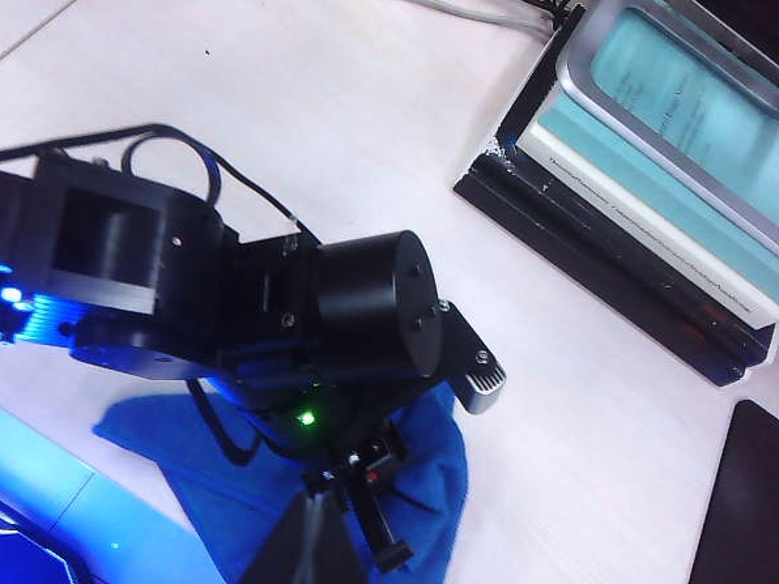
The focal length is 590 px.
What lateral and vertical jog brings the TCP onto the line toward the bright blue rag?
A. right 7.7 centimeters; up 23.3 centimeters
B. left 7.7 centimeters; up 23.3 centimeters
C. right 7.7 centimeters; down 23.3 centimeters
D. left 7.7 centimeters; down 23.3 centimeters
D
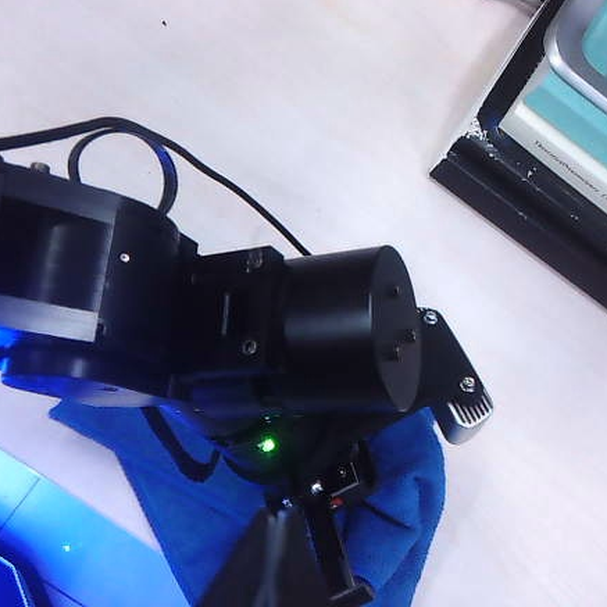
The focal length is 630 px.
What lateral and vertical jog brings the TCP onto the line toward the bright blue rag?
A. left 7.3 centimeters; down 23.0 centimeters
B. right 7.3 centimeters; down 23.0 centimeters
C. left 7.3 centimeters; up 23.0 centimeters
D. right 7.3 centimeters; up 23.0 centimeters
A
